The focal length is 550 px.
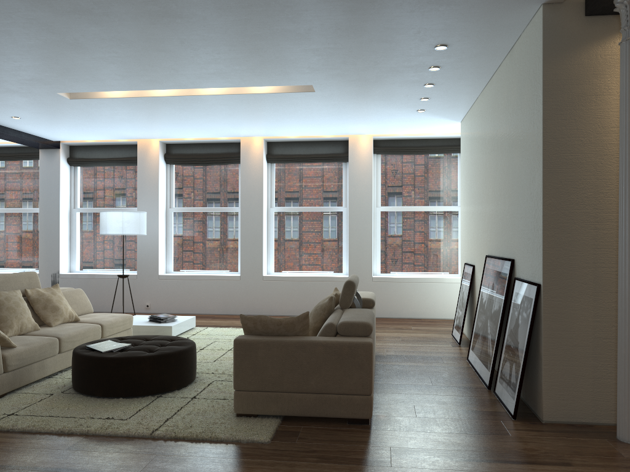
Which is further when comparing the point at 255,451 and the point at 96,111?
the point at 96,111

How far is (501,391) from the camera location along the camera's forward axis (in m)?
4.40

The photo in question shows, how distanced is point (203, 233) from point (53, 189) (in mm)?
2775

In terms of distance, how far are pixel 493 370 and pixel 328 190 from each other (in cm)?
529

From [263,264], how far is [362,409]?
5.63 m

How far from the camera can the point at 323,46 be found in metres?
4.78

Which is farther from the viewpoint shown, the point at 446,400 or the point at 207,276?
the point at 207,276

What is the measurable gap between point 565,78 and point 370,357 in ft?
7.94

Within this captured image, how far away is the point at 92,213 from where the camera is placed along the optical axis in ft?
32.7

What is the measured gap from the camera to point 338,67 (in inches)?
212

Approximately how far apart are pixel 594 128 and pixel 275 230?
631 cm

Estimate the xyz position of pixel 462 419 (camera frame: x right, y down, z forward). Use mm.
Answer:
(1068, 1332, 3956)

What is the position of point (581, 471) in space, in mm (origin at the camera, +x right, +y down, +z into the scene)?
(1502, 1329, 3081)

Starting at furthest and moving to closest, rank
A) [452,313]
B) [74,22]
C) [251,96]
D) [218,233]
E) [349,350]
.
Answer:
[218,233]
[452,313]
[251,96]
[74,22]
[349,350]

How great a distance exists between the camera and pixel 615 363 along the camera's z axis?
383 cm

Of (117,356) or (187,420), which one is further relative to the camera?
(117,356)

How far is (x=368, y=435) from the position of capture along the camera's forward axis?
3631mm

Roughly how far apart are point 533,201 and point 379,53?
1.94 metres

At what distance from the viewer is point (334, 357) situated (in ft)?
12.6

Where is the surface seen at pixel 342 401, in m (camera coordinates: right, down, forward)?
(0.19, 1.16, 3.83)

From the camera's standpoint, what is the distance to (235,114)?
739cm

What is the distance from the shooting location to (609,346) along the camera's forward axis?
12.6 feet

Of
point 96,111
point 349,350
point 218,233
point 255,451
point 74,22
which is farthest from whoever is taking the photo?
point 218,233
